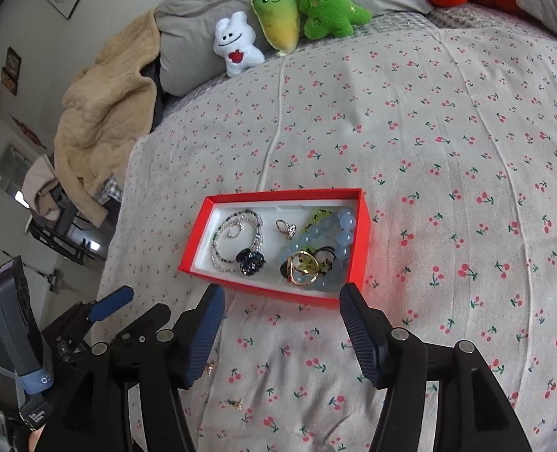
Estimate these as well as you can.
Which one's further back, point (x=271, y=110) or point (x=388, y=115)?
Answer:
Point (x=271, y=110) is farther.
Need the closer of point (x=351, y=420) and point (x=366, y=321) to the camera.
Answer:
It's point (x=366, y=321).
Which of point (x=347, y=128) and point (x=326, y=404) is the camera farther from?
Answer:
Point (x=347, y=128) is further away.
